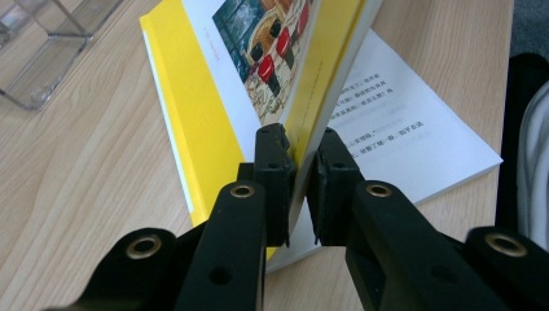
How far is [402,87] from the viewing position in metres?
0.170

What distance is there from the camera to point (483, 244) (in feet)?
0.190

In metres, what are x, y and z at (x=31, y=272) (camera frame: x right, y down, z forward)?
(-0.132, 0.064, 0.152)

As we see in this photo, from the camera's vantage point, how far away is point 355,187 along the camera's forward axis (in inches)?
3.09

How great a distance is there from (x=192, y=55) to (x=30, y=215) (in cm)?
14.8

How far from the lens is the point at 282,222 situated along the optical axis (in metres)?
0.084

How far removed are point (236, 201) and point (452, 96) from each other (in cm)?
15.2

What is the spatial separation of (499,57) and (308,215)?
0.153 meters

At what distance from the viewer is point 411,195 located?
13.9 centimetres

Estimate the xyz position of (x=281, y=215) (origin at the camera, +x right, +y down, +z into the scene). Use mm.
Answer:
(2, 18, 83)

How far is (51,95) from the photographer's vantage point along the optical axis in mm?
221

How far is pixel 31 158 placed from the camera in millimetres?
192

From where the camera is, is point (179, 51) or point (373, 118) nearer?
point (373, 118)

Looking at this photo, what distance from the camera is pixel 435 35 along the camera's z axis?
0.612 feet

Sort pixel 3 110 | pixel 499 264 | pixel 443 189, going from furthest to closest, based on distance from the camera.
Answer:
pixel 3 110, pixel 443 189, pixel 499 264

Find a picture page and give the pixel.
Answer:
[272,44]

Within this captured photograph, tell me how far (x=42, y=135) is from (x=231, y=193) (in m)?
0.203

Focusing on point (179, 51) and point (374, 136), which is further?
point (179, 51)
